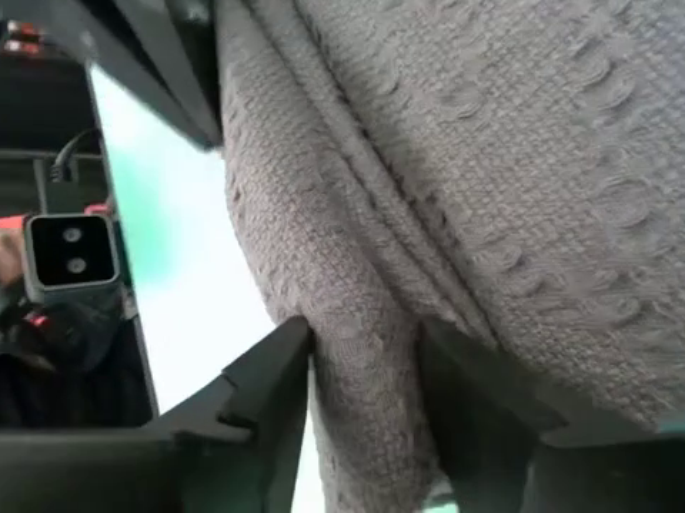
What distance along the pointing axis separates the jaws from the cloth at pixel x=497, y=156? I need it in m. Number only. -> 0.005
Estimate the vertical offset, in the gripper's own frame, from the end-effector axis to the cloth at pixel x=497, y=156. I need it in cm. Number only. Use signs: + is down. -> -4.2
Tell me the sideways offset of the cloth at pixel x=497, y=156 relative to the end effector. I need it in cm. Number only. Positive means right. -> +2.7
